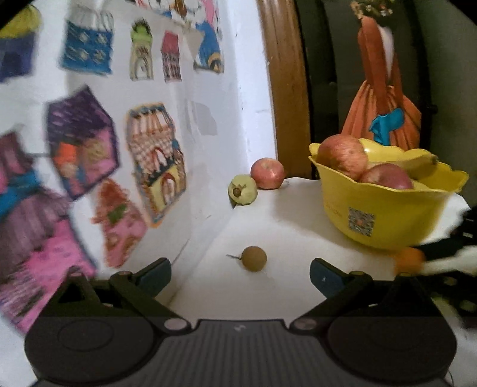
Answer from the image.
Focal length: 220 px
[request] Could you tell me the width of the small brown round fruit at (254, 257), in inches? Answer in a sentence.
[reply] A grasp on the small brown round fruit at (254, 257) requires a jaw opening of about 1.1 inches.
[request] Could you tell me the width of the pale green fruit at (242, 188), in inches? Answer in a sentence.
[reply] A grasp on the pale green fruit at (242, 188) requires a jaw opening of about 2.0 inches.
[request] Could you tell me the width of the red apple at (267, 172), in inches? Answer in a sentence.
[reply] A grasp on the red apple at (267, 172) requires a jaw opening of about 2.6 inches.
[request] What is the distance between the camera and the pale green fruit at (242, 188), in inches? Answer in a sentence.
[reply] The range from the camera to the pale green fruit at (242, 188) is 14.4 inches.
